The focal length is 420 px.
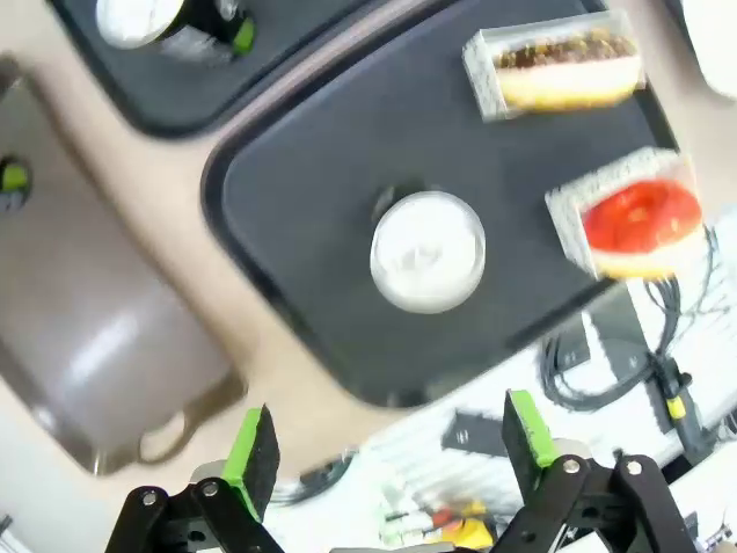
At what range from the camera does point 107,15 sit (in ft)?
0.47

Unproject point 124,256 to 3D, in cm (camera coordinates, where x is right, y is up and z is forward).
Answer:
(-20.2, 1.7, 30.8)

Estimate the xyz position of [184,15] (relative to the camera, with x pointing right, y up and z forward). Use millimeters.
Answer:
(-86, 122, 157)

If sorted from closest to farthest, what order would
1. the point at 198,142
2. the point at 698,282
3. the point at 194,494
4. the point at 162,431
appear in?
the point at 194,494 → the point at 198,142 → the point at 162,431 → the point at 698,282

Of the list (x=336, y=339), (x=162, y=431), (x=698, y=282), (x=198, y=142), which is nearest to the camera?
(x=198, y=142)

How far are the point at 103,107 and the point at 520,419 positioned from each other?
34.7 cm

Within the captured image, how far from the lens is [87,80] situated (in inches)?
10.22

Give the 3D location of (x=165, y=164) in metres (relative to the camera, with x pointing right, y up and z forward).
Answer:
(-0.154, 0.086, 0.286)

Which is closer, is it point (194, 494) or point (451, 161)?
point (194, 494)

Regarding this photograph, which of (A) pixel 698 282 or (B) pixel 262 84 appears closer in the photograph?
(B) pixel 262 84

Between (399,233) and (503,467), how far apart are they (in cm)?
53.3

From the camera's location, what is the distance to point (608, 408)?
1.785 ft

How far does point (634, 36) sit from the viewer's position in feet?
0.81

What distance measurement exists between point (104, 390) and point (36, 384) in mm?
111

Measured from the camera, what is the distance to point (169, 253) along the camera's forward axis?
310 mm

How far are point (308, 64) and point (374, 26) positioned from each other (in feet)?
0.17

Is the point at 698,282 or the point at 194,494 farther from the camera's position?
the point at 698,282

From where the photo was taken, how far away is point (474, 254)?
18.7 cm

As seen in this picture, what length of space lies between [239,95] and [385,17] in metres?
0.12

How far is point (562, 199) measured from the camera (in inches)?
10.71

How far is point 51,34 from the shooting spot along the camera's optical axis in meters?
0.24

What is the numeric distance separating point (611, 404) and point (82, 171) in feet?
2.30

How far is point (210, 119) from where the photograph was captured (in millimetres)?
274
